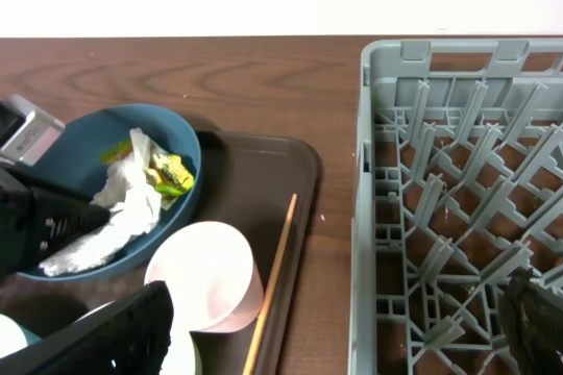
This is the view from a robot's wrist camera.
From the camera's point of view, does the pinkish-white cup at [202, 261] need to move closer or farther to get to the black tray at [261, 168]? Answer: farther
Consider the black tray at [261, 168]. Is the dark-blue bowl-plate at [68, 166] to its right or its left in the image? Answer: left
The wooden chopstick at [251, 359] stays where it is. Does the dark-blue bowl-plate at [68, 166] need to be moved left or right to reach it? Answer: right
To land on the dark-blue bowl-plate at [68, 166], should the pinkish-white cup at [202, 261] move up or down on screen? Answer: up
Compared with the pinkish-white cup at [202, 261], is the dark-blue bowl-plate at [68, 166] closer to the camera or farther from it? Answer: farther
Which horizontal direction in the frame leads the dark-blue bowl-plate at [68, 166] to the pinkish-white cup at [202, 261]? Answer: right
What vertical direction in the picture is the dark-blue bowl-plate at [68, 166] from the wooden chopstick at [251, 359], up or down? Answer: up
